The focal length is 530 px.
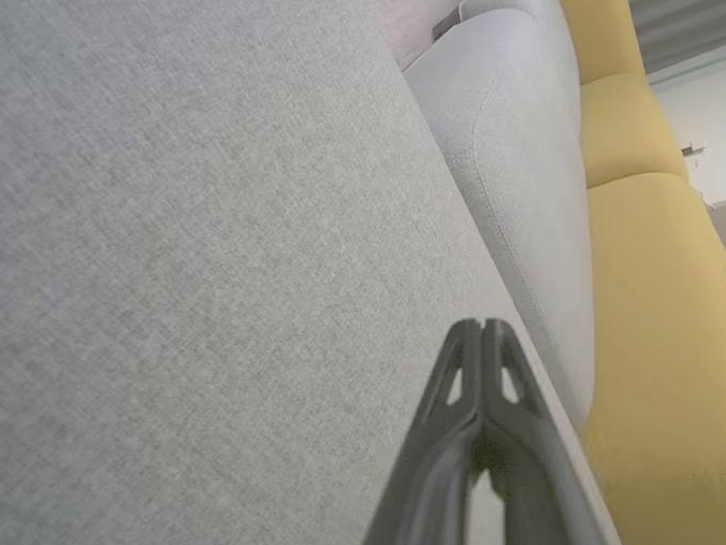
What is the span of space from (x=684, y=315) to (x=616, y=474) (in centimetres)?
40.3

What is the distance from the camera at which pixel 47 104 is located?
155mm

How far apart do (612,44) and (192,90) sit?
288.7cm

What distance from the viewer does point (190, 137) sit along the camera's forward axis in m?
0.192

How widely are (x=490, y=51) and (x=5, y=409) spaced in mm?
1041

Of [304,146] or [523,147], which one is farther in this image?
[523,147]

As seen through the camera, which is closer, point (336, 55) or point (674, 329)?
point (336, 55)

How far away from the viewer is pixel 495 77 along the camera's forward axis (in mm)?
852

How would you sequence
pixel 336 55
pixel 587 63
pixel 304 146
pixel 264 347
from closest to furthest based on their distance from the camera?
pixel 264 347
pixel 304 146
pixel 336 55
pixel 587 63

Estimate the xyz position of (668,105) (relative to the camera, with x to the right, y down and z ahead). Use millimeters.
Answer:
(1727, -968, 2737)

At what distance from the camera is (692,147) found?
2204mm

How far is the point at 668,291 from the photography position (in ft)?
3.509

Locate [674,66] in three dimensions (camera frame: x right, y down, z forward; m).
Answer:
(2.085, -1.417, 3.226)

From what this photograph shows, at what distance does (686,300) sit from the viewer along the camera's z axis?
1026mm

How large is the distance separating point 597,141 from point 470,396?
2090 mm

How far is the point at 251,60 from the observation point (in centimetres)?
23.0

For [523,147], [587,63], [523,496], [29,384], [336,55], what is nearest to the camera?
[523,496]

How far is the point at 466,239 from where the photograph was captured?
15.54 inches

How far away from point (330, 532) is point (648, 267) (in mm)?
1212

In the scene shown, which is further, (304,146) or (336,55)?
(336,55)

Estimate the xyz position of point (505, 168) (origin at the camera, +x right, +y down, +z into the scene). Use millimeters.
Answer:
(189, -141, 687)

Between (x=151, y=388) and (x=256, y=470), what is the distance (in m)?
0.043

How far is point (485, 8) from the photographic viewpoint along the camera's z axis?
5.298 ft
